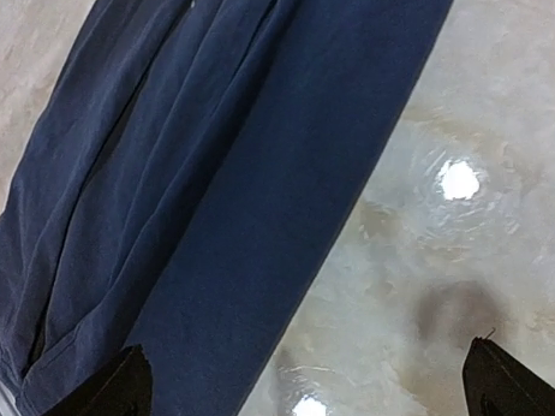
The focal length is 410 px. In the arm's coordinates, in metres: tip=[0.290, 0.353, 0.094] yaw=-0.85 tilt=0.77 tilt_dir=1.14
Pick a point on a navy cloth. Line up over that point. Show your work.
Navy cloth: pixel (257, 36)
Where the gripper would land: (378, 325)
Gap right in the image ≈ -0.054 m
Gap up in the image ≈ 0.148 m
Image right, in the arm's axes = (cos(yaw), sin(yaw)) = (cos(-0.85), sin(-0.85)) = (0.660, -0.751)
Image up, in the arm's axes = (-sin(yaw), cos(yaw)) = (0.751, 0.660)
Move = gap right * image right + gap up * image up = -0.054 * (0.660, -0.751) + 0.148 * (0.751, 0.660) = (0.076, 0.138) m
Goal = tip + move = (0.290, 0.353) + (0.076, 0.138) = (0.366, 0.491) m
Length of the move = sqrt(0.076^2 + 0.138^2) = 0.158 m
Lined up before moving (within 0.02 m)? 0.158 >= 0.02, so no
